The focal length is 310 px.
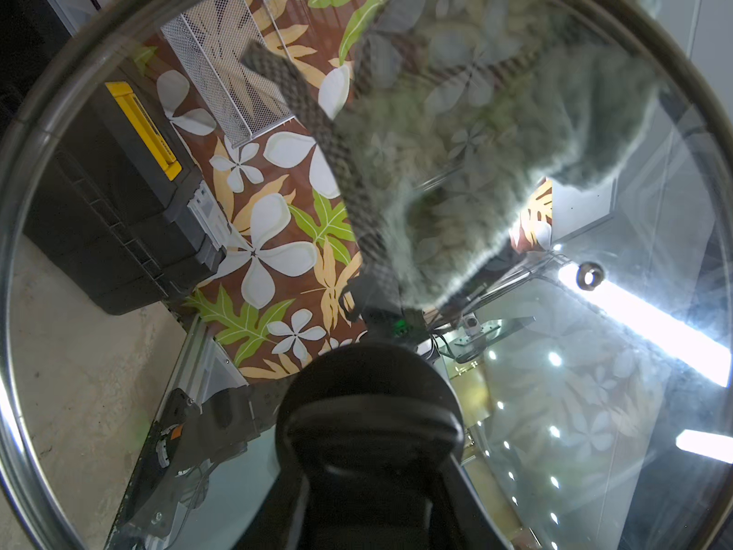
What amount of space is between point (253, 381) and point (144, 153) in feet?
1.95

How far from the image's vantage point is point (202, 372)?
65.4 cm

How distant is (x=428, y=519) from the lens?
0.259 feet

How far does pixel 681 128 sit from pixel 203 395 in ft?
2.40

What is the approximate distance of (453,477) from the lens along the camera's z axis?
7.7 centimetres

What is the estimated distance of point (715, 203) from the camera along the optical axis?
0.328 feet

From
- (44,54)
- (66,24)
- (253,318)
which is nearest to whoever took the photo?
(44,54)

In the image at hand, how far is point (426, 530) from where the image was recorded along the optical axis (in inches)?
3.07

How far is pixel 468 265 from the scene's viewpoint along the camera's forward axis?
0.11 m

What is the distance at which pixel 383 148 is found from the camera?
0.10m

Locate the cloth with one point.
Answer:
(484, 157)

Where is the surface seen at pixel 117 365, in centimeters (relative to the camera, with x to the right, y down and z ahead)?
(-36.6, 12.5, 46.3)

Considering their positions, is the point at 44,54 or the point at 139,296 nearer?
the point at 44,54

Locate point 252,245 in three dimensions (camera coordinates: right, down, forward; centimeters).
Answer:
(-24.9, -6.1, 67.9)

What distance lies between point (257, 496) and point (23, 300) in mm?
532

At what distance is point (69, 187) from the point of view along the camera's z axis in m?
0.38

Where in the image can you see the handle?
[368, 424]

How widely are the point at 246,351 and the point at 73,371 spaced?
15.94 inches

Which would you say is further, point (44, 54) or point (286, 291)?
point (286, 291)
